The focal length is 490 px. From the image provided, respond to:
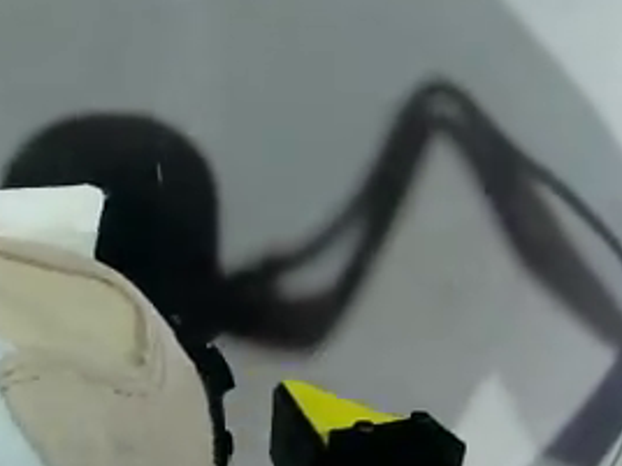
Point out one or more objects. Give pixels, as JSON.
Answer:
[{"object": "heel collar", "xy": [84, 348]}]

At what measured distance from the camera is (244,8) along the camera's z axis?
0.154m

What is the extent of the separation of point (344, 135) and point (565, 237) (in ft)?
0.483

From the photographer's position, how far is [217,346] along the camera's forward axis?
0.542 ft

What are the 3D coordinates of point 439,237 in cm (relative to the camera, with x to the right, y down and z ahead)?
(5.4, 0.2, 20.0)

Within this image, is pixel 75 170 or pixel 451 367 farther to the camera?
pixel 451 367

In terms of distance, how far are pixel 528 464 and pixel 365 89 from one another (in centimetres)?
24.3

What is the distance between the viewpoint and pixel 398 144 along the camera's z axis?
18.5cm

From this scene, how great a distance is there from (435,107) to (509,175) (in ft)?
0.174

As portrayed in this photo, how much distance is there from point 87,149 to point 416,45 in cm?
13.1

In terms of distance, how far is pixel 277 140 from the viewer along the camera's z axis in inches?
6.46

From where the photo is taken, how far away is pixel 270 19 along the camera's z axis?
0.518 ft

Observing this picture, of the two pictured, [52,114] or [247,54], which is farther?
[247,54]

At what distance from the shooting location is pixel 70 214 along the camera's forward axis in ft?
0.444

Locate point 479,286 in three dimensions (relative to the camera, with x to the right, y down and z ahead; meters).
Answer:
(0.077, 0.024, 0.214)

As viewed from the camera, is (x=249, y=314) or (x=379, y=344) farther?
(x=379, y=344)

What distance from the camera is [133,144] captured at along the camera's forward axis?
0.472 ft

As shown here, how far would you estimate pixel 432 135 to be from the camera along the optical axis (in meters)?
0.192
